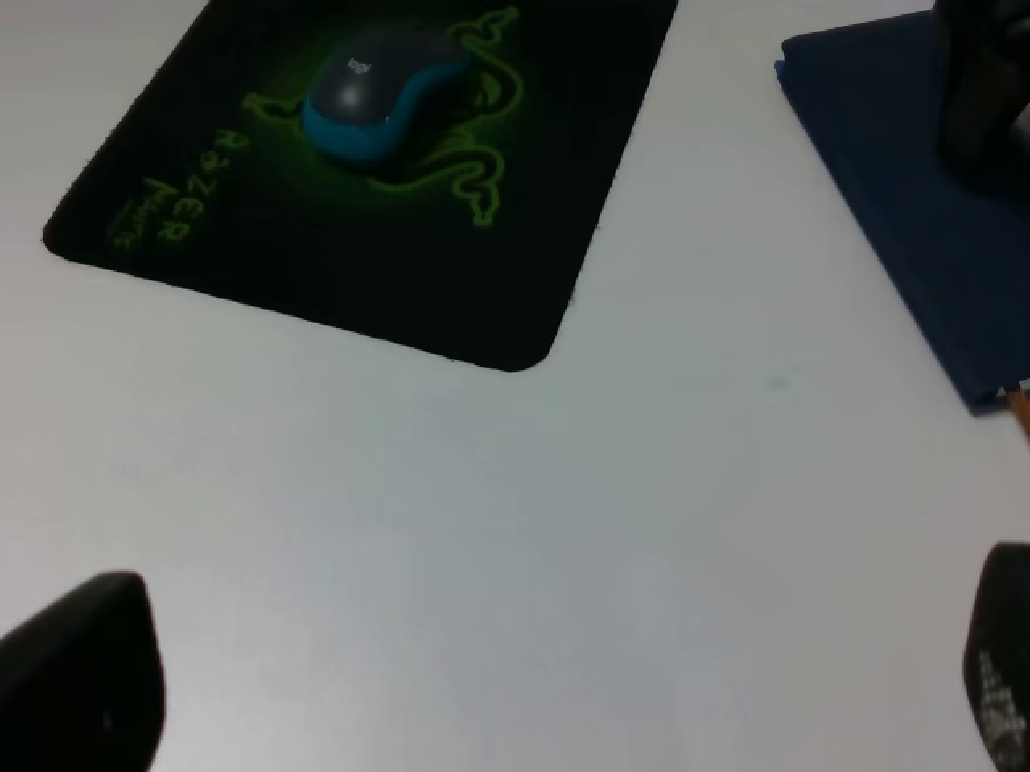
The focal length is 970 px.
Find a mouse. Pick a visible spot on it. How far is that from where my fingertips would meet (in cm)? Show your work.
Where the fingertips would meet: at (550, 629), depth ~ 12.4 cm
Mouse: at (370, 92), depth ~ 44.9 cm
Forward = object depth - fingertip depth = 44.9 - 12.4 = 32.5 cm
Right of the fingertips ~ -7.3 cm
Down from the fingertips ~ -16.7 cm
Straight-line distance = sqrt(forward**2 + right**2 + down**2) = sqrt(32.5**2 + (-7.3)**2 + (-16.7)**2) = 37.3 cm
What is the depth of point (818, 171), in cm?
45.8
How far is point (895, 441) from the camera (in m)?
0.39
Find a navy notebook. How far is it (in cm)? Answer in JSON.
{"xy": [950, 242], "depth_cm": 41.9}
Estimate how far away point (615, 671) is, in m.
0.34
